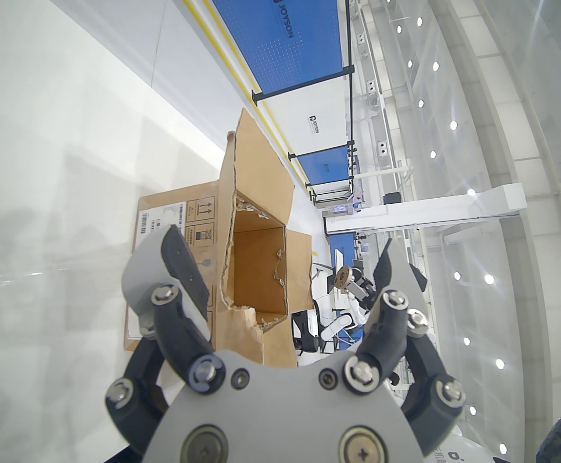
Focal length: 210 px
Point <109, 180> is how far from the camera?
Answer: roughly 0.30 m
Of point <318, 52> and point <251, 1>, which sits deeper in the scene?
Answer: point <318, 52>
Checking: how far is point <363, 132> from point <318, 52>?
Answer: roughly 4.63 m
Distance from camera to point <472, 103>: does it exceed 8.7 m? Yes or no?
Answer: no
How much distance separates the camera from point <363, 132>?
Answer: roughly 5.96 m
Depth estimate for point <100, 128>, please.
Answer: roughly 0.29 m
